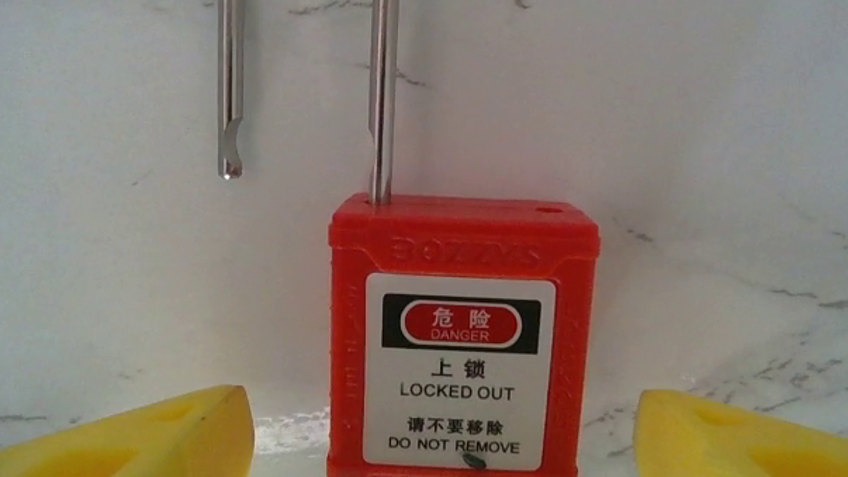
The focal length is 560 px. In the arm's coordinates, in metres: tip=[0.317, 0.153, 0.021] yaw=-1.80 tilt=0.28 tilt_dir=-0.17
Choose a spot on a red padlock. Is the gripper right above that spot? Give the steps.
Red padlock: pixel (461, 353)
Where the gripper would land: (443, 416)
Gap right in the image ≈ 0.003 m
Gap up in the image ≈ 0.016 m
Image right, in the arm's axes = (cos(yaw), sin(yaw)) = (cos(-1.80), sin(-1.80)) = (-0.227, -0.974)
Image up, in the arm's axes = (-sin(yaw), cos(yaw)) = (0.974, -0.227)
Move = gap right × image right + gap up × image up = 0.003 × (-0.227, -0.974) + 0.016 × (0.974, -0.227) = (0.015, -0.007) m
Target = tip + move = (0.317, 0.153) + (0.015, -0.007) = (0.332, 0.146) m
Distance to move = √(0.015² + (-0.007)²) = 0.017 m
Lined up (within 0.02 m)? 0.017 < 0.02, so yes
